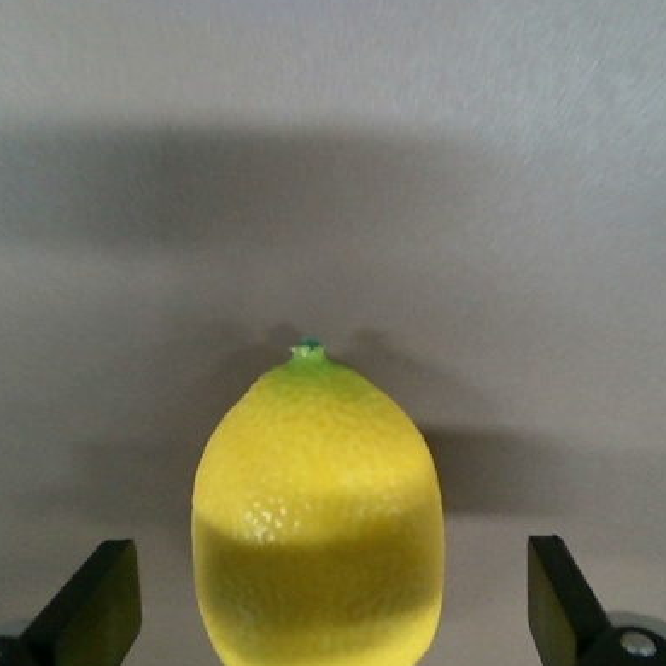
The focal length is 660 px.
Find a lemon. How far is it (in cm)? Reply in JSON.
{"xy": [318, 550], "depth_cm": 13.5}
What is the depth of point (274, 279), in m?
0.18
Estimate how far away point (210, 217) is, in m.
0.17
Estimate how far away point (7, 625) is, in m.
0.21
